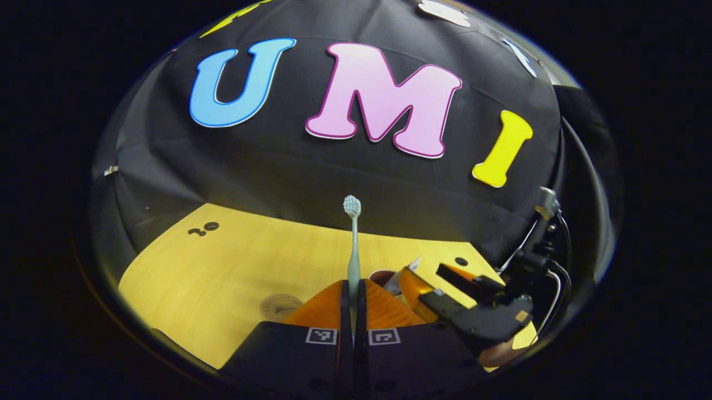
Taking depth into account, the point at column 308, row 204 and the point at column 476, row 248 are 0.713 metres apart.
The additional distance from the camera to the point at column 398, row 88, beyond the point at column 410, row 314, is 0.245 metres.
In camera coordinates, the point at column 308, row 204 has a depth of 0.512 metres.
